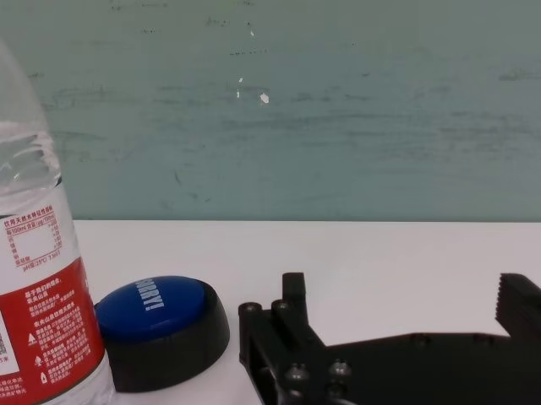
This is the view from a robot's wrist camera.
What's the depth to the point at <519, 14>? In mm, please. Tell me briefly.
The point at <519, 14> sits about 404 millimetres away.
How far does the camera sit from the point at <79, 140>? In mm, please. Tell me briefly.
Maybe 555 millimetres.
Can you tell how far the point at <459, 298> is from the camera? In mm, please. Tell me briefly.
348 millimetres.
Tell me if the point at <45, 305> is farther away than the point at <451, 41>. Answer yes or no.
No
Give the 3D distance separating the point at <79, 140> and the point at <360, 299>. In mm, please. Tell me briefly.
363 millimetres
Tell me how far it is between the point at <45, 305> and the point at <459, 298>. In mm, please. Tell me briefly.
257 millimetres or so.
